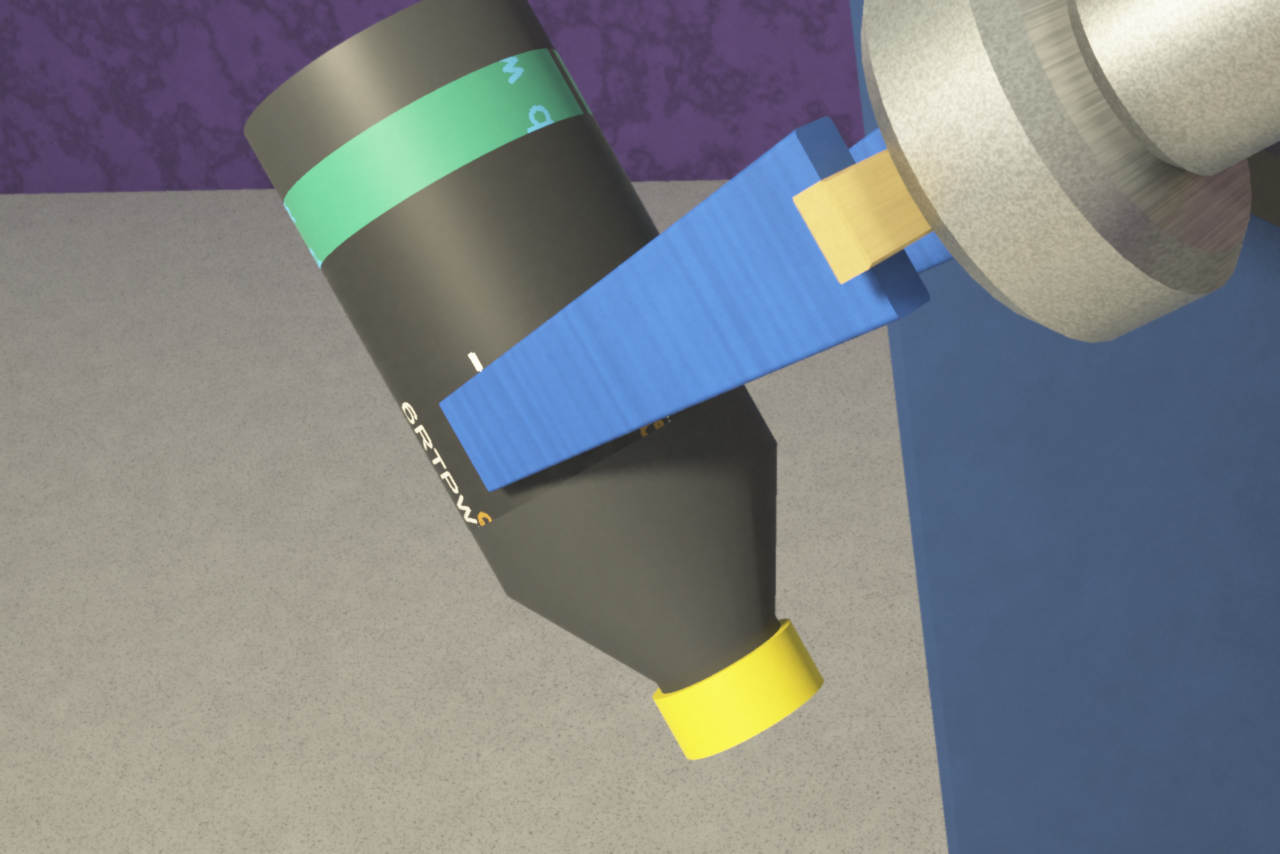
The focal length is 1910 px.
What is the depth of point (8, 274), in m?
3.758
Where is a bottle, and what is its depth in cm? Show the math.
Pixel: (470, 257)
Edge pixels: (365, 30), (761, 730)
Span in the image = √((761 - 365)² + (730 - 30)²) = 804 px
Physical span ≈ 14.3 cm
Distance from the camera = focal length · physical span / span in the image = 1910 · 14.3 / 804 = 34.0 cm
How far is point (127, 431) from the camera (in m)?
2.964
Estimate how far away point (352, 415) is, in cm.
287.8
